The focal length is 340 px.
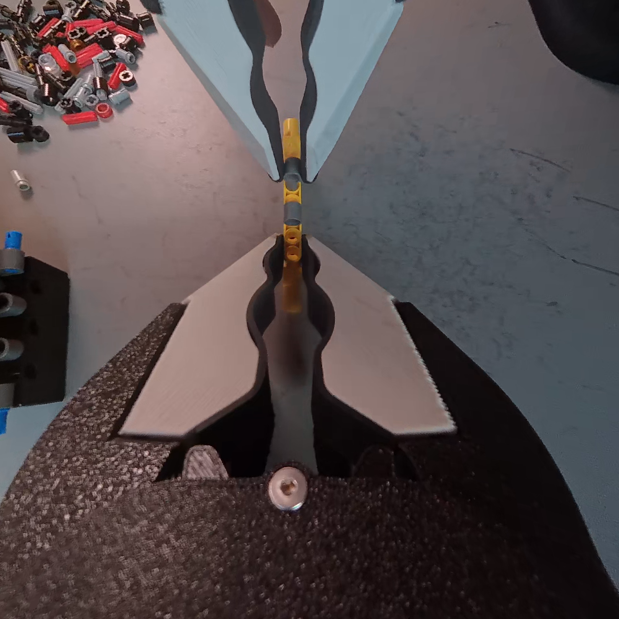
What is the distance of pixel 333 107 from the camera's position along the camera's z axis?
0.328ft

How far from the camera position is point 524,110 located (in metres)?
0.189

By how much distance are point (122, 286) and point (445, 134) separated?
0.614ft

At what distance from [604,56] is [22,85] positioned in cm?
32.6

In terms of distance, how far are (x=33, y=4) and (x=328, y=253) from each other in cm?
24.5

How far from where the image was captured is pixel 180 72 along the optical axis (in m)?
0.178

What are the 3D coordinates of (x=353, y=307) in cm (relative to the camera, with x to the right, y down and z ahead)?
(1.2, -0.1, 9.6)

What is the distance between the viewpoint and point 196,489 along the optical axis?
0.178 feet

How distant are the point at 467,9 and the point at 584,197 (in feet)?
0.466

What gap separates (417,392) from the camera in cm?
7.5

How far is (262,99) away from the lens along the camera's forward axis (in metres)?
0.104

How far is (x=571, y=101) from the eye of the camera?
19.2cm

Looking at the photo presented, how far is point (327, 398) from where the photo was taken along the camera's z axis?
2.91 inches

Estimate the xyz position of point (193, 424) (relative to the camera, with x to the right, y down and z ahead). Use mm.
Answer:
(-23, 22, 67)

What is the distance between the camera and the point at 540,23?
7.84 inches

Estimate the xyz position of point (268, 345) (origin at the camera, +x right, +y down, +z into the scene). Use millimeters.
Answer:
(-19, 15, 154)

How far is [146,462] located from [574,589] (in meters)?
0.066
